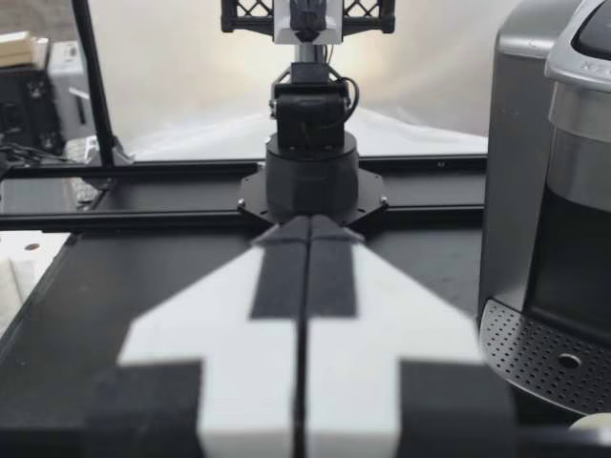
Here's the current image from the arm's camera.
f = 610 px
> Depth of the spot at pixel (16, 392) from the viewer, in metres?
The spot at pixel (16, 392) has a depth from the camera of 0.556 m.
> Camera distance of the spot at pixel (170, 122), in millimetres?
The depth of the spot at pixel (170, 122) is 1104 mm.
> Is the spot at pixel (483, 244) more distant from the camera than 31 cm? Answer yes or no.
Yes
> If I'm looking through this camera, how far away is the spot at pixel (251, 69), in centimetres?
Along the camera's viewing axis, the spot at pixel (251, 69) is 109.4 cm out.
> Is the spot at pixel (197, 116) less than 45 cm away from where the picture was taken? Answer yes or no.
No
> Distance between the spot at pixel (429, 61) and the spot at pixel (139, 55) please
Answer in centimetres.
The actual distance between the spot at pixel (429, 61) and the spot at pixel (139, 55) is close to 50.6 cm.
